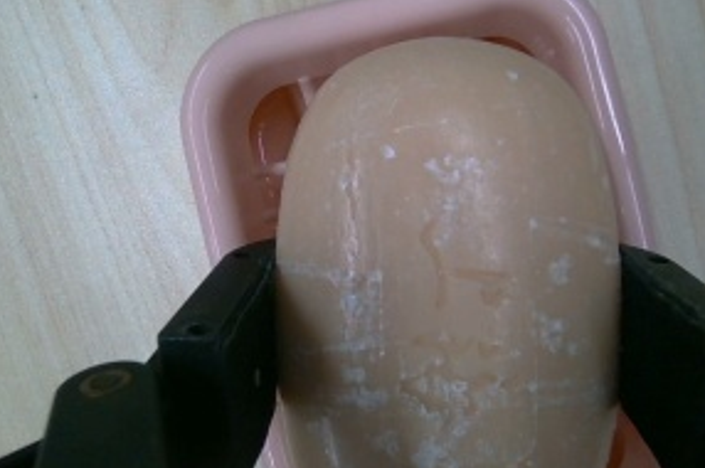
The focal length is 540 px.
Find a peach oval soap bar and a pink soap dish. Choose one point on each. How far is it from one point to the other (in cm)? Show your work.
Peach oval soap bar: pixel (449, 232), depth ≈ 7.0 cm
Pink soap dish: pixel (504, 3), depth ≈ 10.4 cm
Offset across the image ≈ 4.7 cm
Depth offset = 10.4 − 7.0 = 3.4 cm
Total distance = √(offset across the image² + depth offset²) = √(4.7² + 3.4²) = 5.8 cm
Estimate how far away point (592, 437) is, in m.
0.075
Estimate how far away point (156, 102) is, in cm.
13.7
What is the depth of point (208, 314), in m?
0.069
